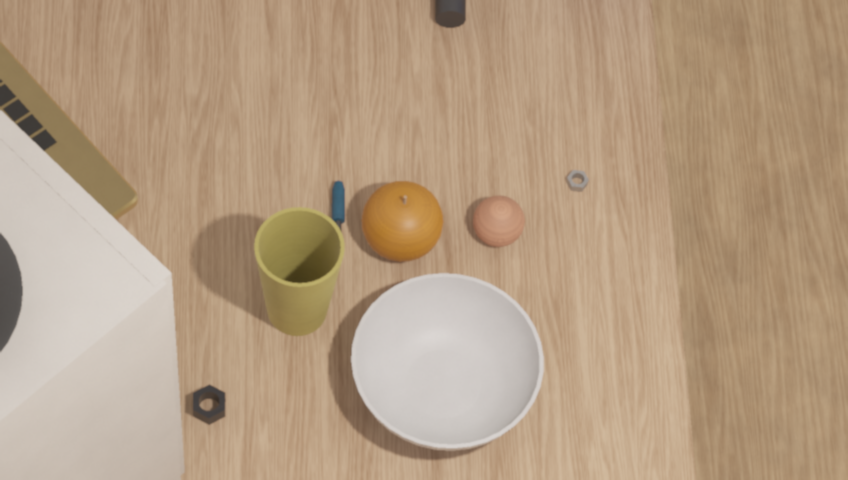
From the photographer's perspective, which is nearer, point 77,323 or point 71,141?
point 77,323

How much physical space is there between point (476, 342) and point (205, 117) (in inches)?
12.15

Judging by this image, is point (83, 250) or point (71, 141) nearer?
point (83, 250)

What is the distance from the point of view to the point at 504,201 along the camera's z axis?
191.0 centimetres

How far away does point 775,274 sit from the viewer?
270.3 centimetres

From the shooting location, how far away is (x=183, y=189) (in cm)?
194.3

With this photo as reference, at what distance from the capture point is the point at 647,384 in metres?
1.886

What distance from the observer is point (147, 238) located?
1.919m

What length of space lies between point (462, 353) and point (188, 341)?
0.221 metres

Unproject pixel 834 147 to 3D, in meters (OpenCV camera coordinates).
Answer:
(0.492, -0.111, 2.790)

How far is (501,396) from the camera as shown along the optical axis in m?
1.861

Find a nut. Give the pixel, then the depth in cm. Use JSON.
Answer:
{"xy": [580, 176], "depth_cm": 196.8}

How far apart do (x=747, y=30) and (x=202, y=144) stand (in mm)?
1085

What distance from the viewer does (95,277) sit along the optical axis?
1.520 metres

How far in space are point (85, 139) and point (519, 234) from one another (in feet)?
1.217

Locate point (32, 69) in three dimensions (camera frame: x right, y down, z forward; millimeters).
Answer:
(-334, -146, 1988)

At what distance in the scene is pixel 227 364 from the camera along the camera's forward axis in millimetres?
1870

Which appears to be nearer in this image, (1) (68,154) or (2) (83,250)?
(2) (83,250)

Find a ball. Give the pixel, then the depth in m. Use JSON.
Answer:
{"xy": [498, 221], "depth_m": 1.902}
